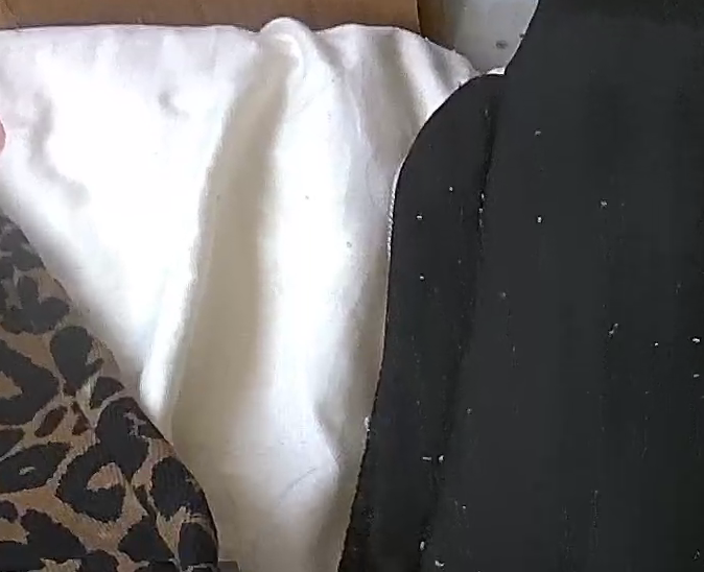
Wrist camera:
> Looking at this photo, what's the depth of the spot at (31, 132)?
about 308 mm
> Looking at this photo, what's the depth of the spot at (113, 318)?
about 239 mm
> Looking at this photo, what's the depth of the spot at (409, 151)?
about 258 mm
